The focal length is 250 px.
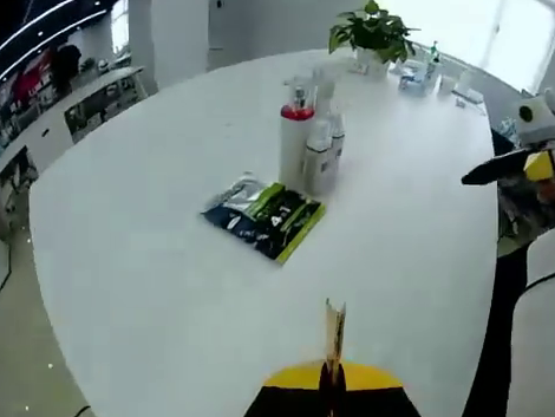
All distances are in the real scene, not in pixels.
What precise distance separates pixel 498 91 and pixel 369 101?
75.15 inches

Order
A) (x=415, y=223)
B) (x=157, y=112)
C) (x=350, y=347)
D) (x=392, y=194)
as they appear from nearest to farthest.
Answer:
1. (x=350, y=347)
2. (x=415, y=223)
3. (x=392, y=194)
4. (x=157, y=112)

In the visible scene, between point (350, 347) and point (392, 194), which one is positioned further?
point (392, 194)

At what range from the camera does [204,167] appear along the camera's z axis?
0.451 m

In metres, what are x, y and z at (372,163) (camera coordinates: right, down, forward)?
(0.177, -0.090, 0.447)

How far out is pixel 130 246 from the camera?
1.090 feet

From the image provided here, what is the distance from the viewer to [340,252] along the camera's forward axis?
311 millimetres

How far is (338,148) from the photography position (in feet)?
1.192

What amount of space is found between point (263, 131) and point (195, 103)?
33.2 centimetres

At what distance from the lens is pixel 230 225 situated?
1.113 ft

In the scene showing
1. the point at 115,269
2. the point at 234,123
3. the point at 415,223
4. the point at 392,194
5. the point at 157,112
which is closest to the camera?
the point at 115,269

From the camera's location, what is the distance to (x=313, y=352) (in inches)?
8.78

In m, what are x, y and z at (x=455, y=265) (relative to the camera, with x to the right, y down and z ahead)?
(0.250, 0.075, 0.282)

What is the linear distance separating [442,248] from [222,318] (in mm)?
315

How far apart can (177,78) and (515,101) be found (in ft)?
10.668

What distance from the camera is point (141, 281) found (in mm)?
290

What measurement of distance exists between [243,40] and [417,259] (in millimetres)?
3303

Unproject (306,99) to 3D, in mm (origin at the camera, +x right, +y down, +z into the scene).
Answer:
(31, -142, 303)

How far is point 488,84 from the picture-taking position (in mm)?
1430

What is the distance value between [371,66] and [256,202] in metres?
0.921

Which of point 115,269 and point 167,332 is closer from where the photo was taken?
point 167,332

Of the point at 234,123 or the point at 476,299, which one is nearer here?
the point at 476,299

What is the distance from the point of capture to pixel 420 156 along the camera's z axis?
1.569ft
